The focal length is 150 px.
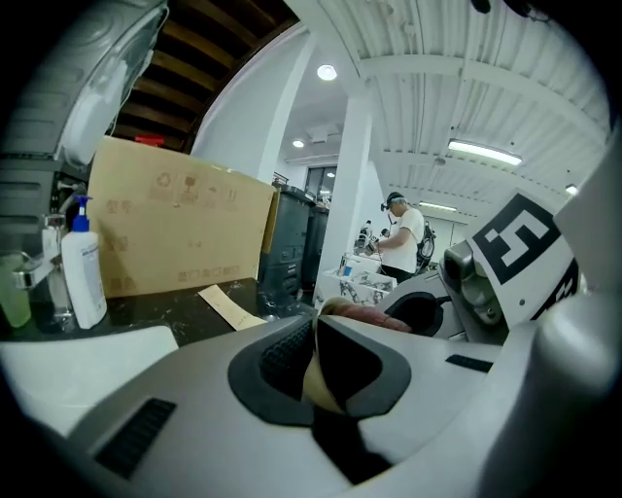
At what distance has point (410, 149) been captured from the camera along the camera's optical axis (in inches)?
86.97

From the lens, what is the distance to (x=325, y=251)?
142.9cm

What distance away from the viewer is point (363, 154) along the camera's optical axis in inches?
50.02

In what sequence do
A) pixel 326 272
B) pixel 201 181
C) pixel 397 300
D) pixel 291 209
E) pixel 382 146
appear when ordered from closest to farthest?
pixel 397 300 < pixel 201 181 < pixel 326 272 < pixel 291 209 < pixel 382 146

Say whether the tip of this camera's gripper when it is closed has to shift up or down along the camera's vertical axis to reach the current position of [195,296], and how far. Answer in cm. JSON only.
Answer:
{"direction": "down", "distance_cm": 6.8}

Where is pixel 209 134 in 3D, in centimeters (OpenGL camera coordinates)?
(-107.4, 116.8, -113.2)

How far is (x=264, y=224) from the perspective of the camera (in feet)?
1.753

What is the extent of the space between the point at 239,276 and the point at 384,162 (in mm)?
3756

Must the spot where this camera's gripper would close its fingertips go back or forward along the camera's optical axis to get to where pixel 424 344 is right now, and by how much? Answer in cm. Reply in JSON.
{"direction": "back", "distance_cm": 6.0}

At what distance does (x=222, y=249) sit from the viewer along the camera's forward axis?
1.342 ft

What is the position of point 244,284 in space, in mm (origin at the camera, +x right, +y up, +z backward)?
(-211, -119, -427)

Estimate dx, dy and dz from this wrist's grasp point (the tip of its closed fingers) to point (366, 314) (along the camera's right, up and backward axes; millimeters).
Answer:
(40, -6, -7)

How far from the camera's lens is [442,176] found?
258.1 cm

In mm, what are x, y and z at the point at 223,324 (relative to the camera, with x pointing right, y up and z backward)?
(-169, -148, -235)

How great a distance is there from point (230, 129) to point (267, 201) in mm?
920

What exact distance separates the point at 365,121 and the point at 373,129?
1.122 m

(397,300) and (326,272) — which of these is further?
(326,272)

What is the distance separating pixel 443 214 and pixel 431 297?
17.804 feet

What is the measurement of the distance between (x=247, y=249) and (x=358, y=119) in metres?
1.741

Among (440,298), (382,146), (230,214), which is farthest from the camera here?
(382,146)

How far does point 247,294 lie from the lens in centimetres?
37.3

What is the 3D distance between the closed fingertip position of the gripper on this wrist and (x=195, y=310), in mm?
299

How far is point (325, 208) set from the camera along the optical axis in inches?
66.10

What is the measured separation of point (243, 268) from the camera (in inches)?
19.80

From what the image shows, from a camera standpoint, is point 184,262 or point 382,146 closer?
point 184,262

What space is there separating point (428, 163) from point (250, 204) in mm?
3594

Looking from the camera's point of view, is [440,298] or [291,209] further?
[291,209]
